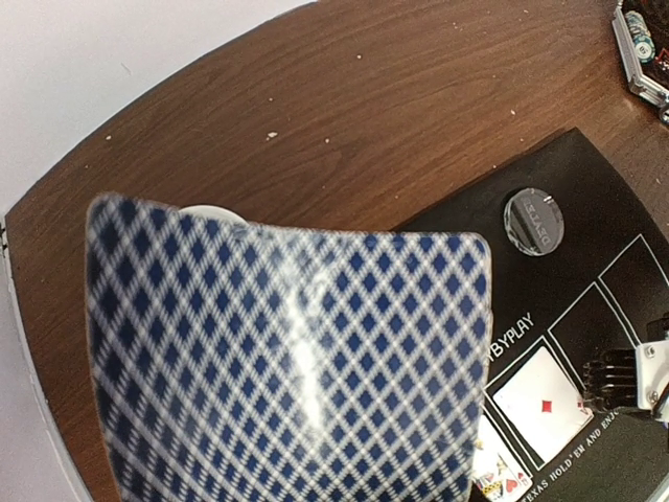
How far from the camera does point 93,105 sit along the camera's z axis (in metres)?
0.323

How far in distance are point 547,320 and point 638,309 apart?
4.46 inches

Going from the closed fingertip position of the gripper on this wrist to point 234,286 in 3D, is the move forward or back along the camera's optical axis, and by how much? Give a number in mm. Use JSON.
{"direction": "back", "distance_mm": 43}

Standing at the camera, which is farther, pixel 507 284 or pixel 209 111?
pixel 209 111

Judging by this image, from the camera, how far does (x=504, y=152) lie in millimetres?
308

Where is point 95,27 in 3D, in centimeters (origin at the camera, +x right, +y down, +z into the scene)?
(-26.6, -24.8, 25.2)

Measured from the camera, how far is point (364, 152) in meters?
0.312

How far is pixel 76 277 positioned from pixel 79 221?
0.064 metres

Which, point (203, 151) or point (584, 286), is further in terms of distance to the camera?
point (203, 151)

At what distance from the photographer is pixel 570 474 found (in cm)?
22.4

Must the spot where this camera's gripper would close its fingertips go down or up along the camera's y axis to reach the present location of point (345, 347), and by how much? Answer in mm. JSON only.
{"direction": "up", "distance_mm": 40}

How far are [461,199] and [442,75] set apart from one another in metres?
0.154

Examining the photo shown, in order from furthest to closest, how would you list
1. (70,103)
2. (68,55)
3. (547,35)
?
(547,35) > (70,103) > (68,55)

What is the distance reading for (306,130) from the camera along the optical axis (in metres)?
0.321

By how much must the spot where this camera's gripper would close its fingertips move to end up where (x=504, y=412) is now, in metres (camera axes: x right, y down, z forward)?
(0.126, 0.069, 0.150)

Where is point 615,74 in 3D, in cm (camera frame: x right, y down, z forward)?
(37.6, -25.8, 34.1)

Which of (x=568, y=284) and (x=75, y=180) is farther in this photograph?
(x=75, y=180)

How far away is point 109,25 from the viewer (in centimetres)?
26.1

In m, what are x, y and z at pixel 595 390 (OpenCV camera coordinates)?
(0.136, 0.071, 0.149)

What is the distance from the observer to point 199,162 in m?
0.318

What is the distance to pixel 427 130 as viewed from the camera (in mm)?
317

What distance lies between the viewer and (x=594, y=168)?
0.945 feet

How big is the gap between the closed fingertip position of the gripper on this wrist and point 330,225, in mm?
217

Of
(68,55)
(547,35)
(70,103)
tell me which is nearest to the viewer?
(68,55)

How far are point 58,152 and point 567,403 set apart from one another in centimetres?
61.9

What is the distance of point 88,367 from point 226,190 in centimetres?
22.2

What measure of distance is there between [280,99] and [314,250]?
0.331 metres
